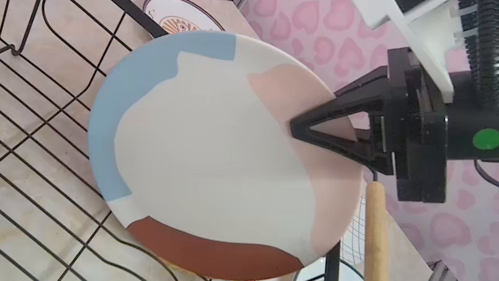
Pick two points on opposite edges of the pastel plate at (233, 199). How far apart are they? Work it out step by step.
Physical span ~ 23.3 cm
Opposite edges: (173, 34), (268, 277)
Span in the image = sqrt((268 - 173)**2 + (277 - 34)**2) = 261 px
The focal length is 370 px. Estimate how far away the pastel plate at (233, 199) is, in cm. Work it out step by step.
Depth = focal length * physical span / span in the image = 370 * 23.3 / 261 = 33.0 cm
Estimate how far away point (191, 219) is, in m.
0.366
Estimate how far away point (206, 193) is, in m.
0.350
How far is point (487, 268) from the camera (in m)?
0.712
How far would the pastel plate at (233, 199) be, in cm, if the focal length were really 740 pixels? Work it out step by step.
Depth = focal length * physical span / span in the image = 740 * 23.3 / 261 = 66.1 cm
